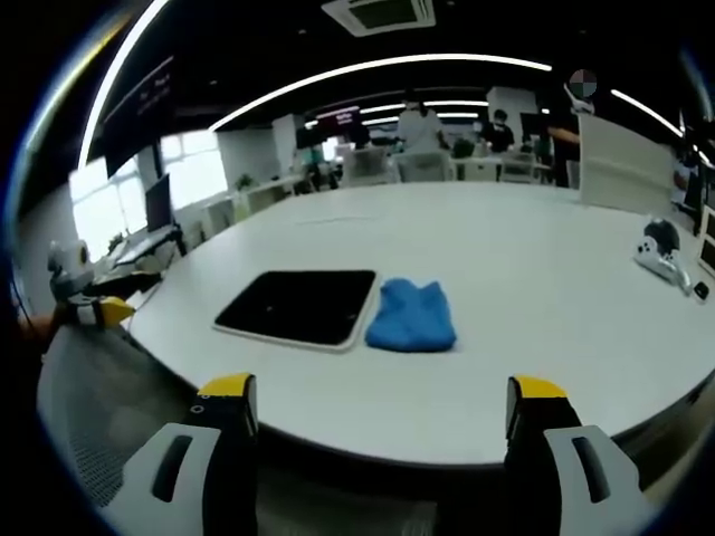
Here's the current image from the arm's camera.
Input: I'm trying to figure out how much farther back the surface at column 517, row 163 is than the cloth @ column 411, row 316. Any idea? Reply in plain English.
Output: Relative to the cloth @ column 411, row 316, the surface at column 517, row 163 is further back by 2.24 m.
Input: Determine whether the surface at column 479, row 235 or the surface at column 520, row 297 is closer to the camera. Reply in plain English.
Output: Comparing the surface at column 479, row 235 and the surface at column 520, row 297, the smaller distance from the camera belongs to the surface at column 520, row 297.
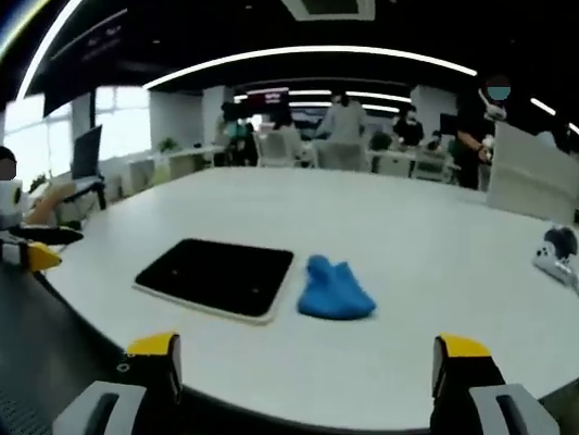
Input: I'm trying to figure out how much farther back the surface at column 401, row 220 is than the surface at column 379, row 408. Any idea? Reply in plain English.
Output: Relative to the surface at column 379, row 408, the surface at column 401, row 220 is further back by 0.39 m.
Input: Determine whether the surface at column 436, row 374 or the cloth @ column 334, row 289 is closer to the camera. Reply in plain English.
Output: Comparing the surface at column 436, row 374 and the cloth @ column 334, row 289, the smaller distance from the camera belongs to the surface at column 436, row 374.
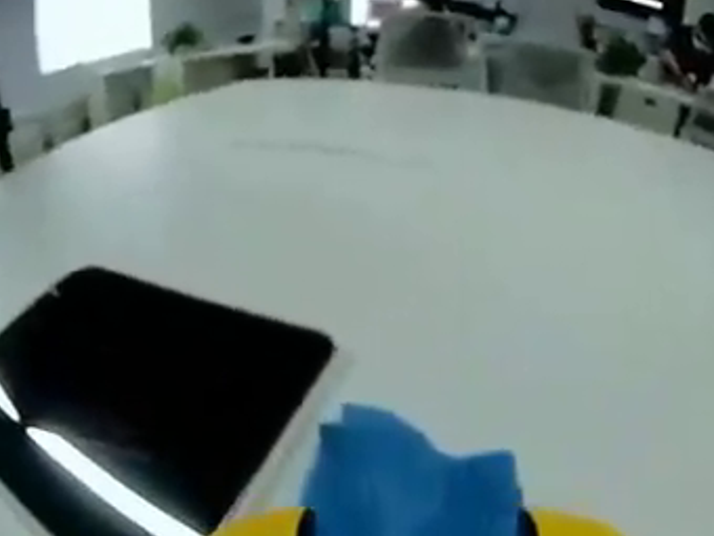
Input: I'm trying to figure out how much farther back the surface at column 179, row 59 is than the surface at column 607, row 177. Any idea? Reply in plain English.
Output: Relative to the surface at column 607, row 177, the surface at column 179, row 59 is further back by 2.88 m.
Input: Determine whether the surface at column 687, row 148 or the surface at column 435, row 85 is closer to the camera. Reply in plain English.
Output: Comparing the surface at column 687, row 148 and the surface at column 435, row 85, the smaller distance from the camera belongs to the surface at column 687, row 148.
